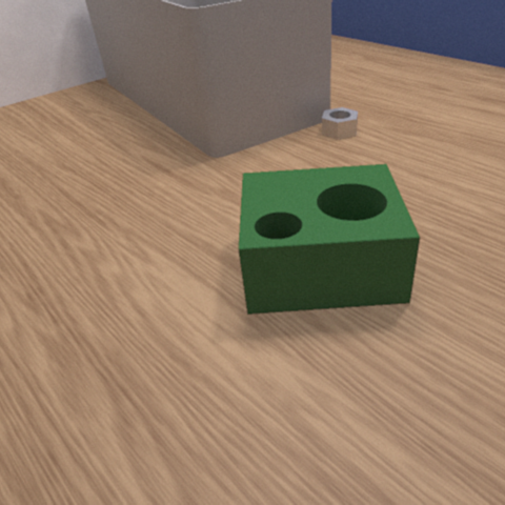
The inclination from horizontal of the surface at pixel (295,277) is 90°.
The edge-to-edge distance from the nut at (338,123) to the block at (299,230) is 169 millimeters.
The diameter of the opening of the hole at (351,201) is 48 millimeters.
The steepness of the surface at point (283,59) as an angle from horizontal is 90°.
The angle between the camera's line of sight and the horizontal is 37°.
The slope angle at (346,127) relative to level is 90°.
